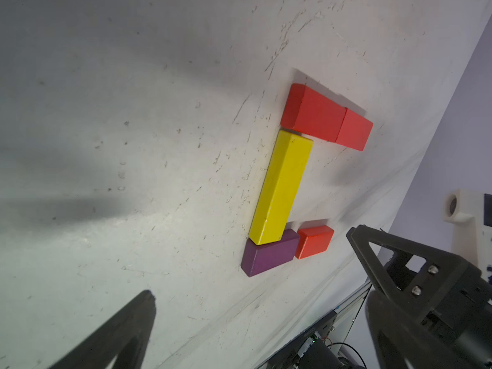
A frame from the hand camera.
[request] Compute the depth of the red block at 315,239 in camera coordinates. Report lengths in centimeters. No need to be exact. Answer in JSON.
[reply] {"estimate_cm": 24}
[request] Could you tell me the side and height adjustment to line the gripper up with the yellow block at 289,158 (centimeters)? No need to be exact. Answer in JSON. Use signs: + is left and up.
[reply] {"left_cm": -2, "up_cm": 3}
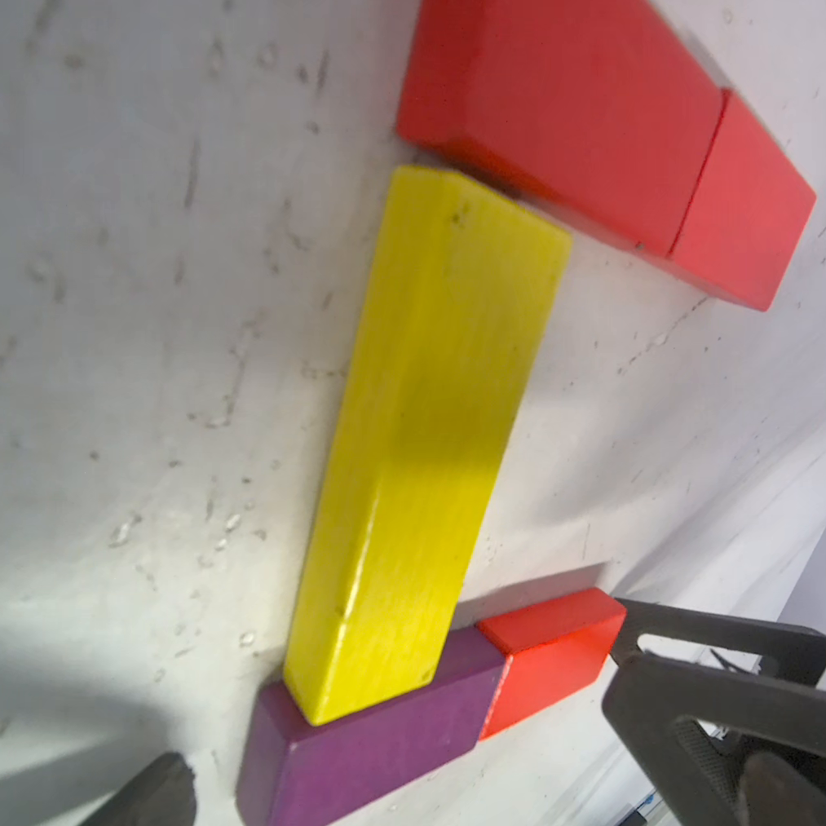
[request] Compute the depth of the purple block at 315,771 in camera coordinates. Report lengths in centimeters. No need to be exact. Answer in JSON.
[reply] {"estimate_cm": 11}
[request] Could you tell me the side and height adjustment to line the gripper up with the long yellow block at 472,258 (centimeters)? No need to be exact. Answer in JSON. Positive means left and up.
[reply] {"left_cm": 0, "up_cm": 8}
